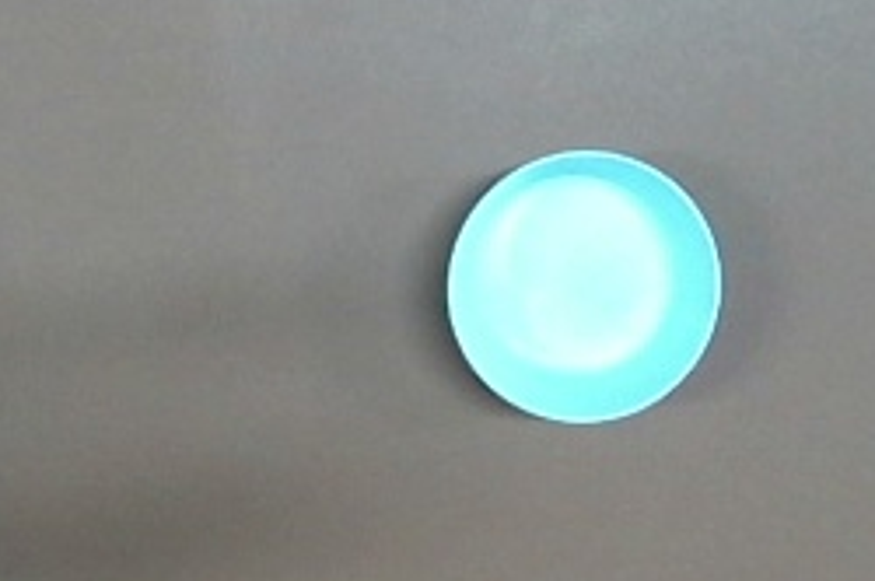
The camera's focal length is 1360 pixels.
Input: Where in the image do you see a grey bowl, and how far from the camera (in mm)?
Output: Not in this picture.
Input: Any idea how wide the blue bowl is? Roughly is fine.
Output: 123 millimetres.
